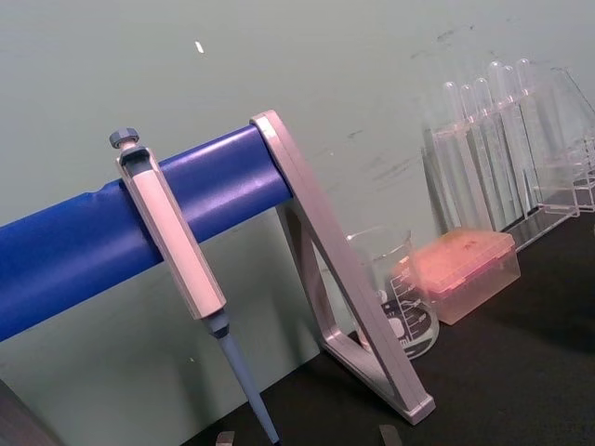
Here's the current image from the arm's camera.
What is the direct line distance between the point at (x=459, y=385) and the point at (x=180, y=373)? The actual distance between the point at (x=459, y=385) and the point at (x=180, y=373) is close to 303 mm.
What's the depth of the point at (x=279, y=53) in this frame? Relative to the camera, the point at (x=279, y=53) sits at a depth of 453 mm.
Check whether the distance from the camera to the point at (x=180, y=373) exceeds 900 mm. (yes/no) No.
I need to know: is the point at (x=266, y=32) nearer the camera than the point at (x=384, y=231) is? (yes/no) Yes.
For this image, determine the depth of the point at (x=459, y=385). From the lens, the point at (x=459, y=385) is about 367 mm away.
Estimate the camera's range to the point at (x=85, y=54). The distance between the lens and the point at (x=85, y=54) is 379 mm.
what's the real distance the point at (x=85, y=54) to the point at (x=266, y=32) The real-world distance between the point at (x=85, y=54) and the point at (x=266, y=32) is approximately 202 mm.
